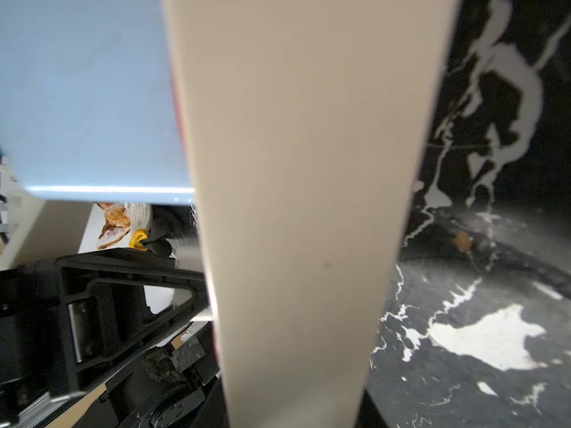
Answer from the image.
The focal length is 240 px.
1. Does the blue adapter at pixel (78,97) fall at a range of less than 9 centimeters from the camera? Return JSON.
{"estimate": true}
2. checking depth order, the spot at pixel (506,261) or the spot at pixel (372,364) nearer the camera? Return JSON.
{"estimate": "spot at pixel (506,261)"}
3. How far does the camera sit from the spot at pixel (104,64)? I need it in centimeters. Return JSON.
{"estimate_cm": 4.5}
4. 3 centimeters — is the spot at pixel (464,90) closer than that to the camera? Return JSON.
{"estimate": false}
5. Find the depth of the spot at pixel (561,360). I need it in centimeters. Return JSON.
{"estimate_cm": 7.6}
